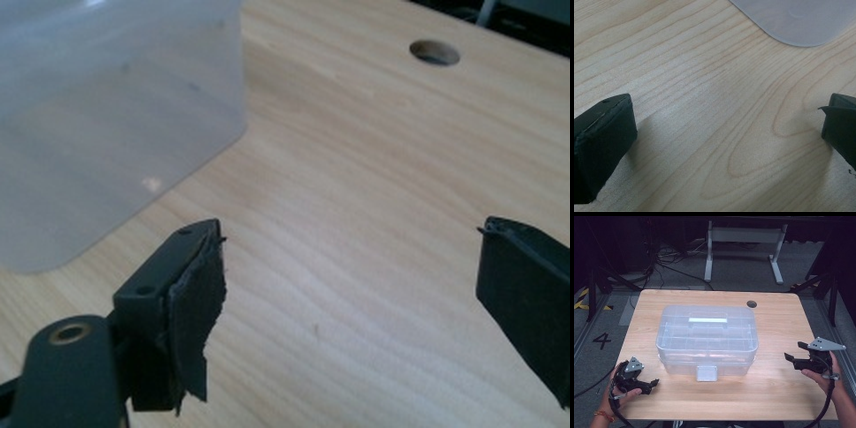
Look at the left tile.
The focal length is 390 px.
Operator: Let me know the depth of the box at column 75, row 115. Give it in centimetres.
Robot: 17.7 centimeters
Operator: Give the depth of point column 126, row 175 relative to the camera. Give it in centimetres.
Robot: 21.6 centimeters
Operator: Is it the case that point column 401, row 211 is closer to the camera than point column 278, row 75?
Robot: yep
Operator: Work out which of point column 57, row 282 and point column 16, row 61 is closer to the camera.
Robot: point column 16, row 61
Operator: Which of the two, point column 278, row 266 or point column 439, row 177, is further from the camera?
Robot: point column 439, row 177
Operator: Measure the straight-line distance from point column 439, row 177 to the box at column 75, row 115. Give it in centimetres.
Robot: 21.2 centimeters
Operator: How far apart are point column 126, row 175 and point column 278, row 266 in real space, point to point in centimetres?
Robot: 9.5 centimeters
